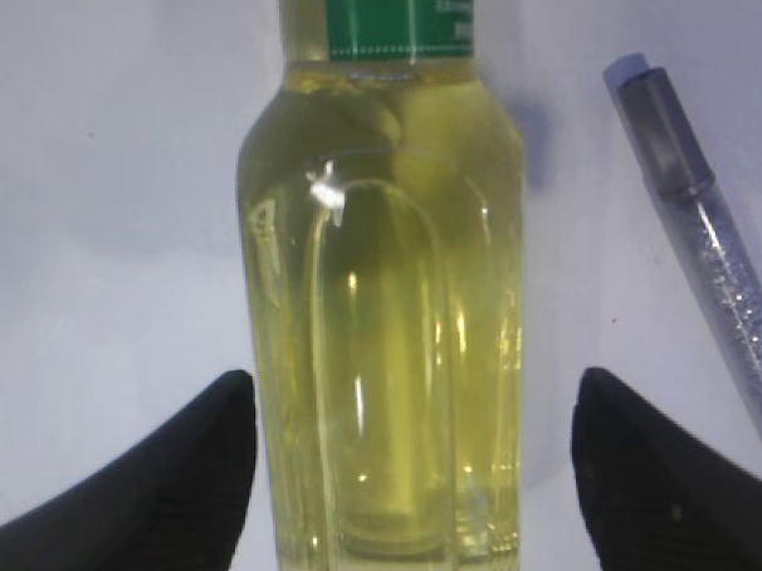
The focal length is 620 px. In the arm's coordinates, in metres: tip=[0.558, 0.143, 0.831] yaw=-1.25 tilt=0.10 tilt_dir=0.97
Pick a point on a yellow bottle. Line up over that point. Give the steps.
Yellow bottle: at (384, 346)
Going straight down, the gripper lands at: (424, 294)
Error right in the image ≈ -0.007 m
Error up in the image ≈ 0.010 m (measured in the arm's xy plane; from this camera angle, the point appears below the landing spot)
Image right, in the arm's axes = (cos(yaw), sin(yaw)) = (cos(-1.25), sin(-1.25)) = (0.315, -0.949)
Image up, in the arm's axes = (-sin(yaw), cos(yaw)) = (0.949, 0.315)
Move = error right * image right + error up * image up = -0.007 * (0.315, -0.949) + 0.010 * (0.949, 0.315) = (0.007, 0.010) m
New position = tip + move = (0.558, 0.143) + (0.007, 0.010) = (0.565, 0.153) m
Distance to move = sqrt(0.007^2 + 0.010^2) = 0.012 m
Lined up before moving (within 0.02 m)? 0.012 < 0.02, so yes
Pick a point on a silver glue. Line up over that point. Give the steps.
Silver glue: at (723, 263)
Going straight down, the gripper lands at: (424, 294)
Error right in the image ≈ 0.079 m
Error up in the image ≈ 0.015 m
Image right, in the arm's axes = (cos(yaw), sin(yaw)) = (cos(-1.25), sin(-1.25)) = (0.315, -0.949)
Image up, in the arm's axes = (-sin(yaw), cos(yaw)) = (0.949, 0.315)
Move = error right * image right + error up * image up = 0.079 * (0.315, -0.949) + 0.015 * (0.949, 0.315) = (0.039, -0.070) m
New position = tip + move = (0.558, 0.143) + (0.039, -0.070) = (0.597, 0.073) m
Distance to move = sqrt(0.039^2 + (-0.070)^2) = 0.080 m
Lined up before moving (within 0.02 m)? 0.080 >= 0.02, so no
